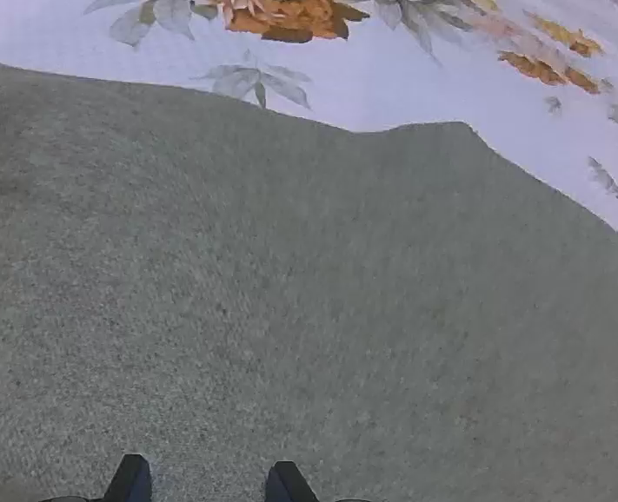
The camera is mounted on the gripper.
Please report the distance between the lens and the spot at pixel 29,158. Answer in cm. Answer: 19.6cm.
The spot at pixel 229,48: more than 55cm from the lens or not? True or false? Answer: False.
Looking at this photo, would you say the spot at pixel 141,288 is nearer to the camera than the spot at pixel 32,478? True or false? Answer: False.
More than 10cm between the camera and the spot at pixel 282,205? True or false? Answer: True.
